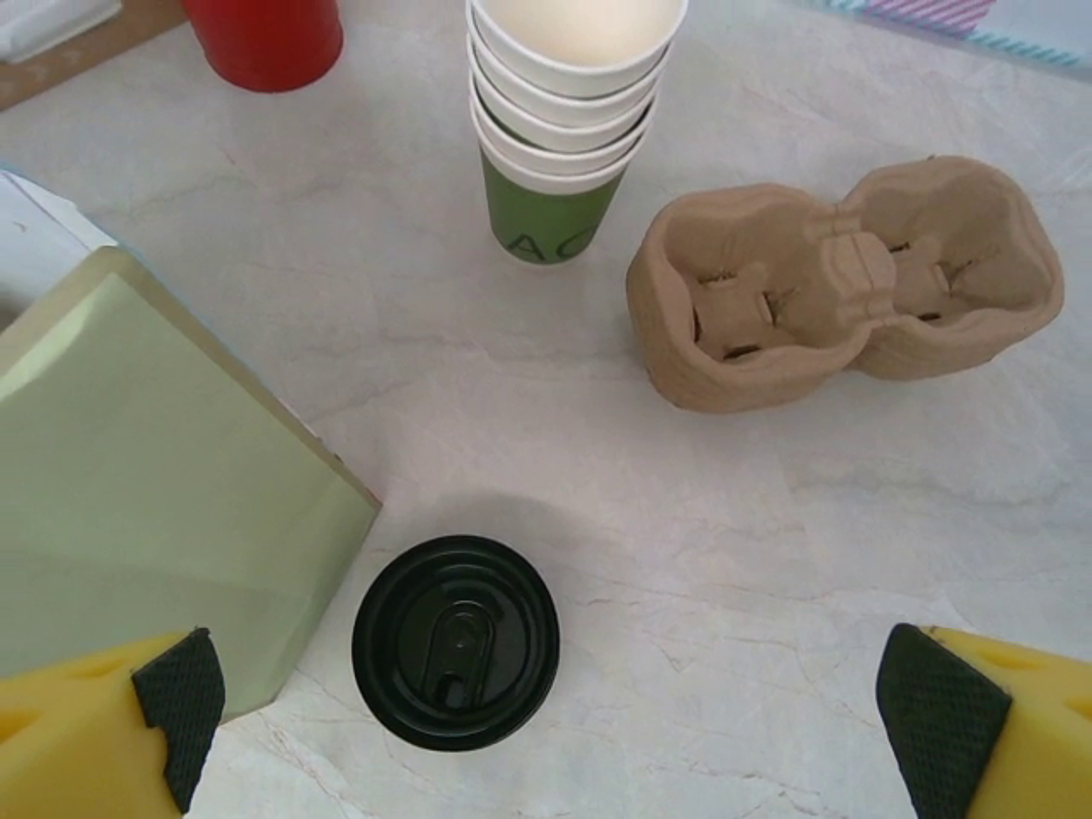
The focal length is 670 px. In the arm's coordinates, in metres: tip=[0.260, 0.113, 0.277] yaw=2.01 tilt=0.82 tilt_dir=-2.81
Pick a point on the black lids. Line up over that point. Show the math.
Black lids: at (456, 640)
Where the gripper would land: (490, 661)
Error right in the picture ≈ -0.015 m
Error up in the picture ≈ 0.009 m
Picture right, in the arm's axes = (cos(yaw), sin(yaw)) = (cos(2.01), sin(2.01)) = (-0.425, 0.905)
Picture up, in the arm's axes = (-sin(yaw), cos(yaw)) = (-0.905, -0.425)
Move = error right × picture right + error up × picture up = -0.015 × (-0.425, 0.905) + 0.009 × (-0.905, -0.425) = (-0.002, -0.017) m
Goal = tip + move = (0.260, 0.113) + (-0.002, -0.017) = (0.258, 0.096) m
Distance to move = √((-0.002)² + (-0.017)²) = 0.017 m
Already lined up (within 0.02 m)? 0.017 < 0.02, so yes
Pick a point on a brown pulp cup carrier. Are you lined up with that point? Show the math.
Brown pulp cup carrier: at (845, 282)
Where the gripper would land: (490, 661)
Error right in the picture ≈ 0.168 m
Error up in the picture ≈ 0.173 m
Picture right, in the arm's axes = (cos(yaw), sin(yaw)) = (cos(2.01), sin(2.01)) = (-0.425, 0.905)
Picture up, in the arm's axes = (-sin(yaw), cos(yaw)) = (-0.905, -0.425)
Move = error right × picture right + error up × picture up = 0.168 × (-0.425, 0.905) + 0.173 × (-0.905, -0.425) = (-0.228, 0.079) m
Goal = tip + move = (0.260, 0.113) + (-0.228, 0.079) = (0.032, 0.192) m
Distance to move = √((-0.228)² + 0.079²) = 0.241 m
Lined up (within 0.02 m)? 0.241 ≥ 0.02, so no
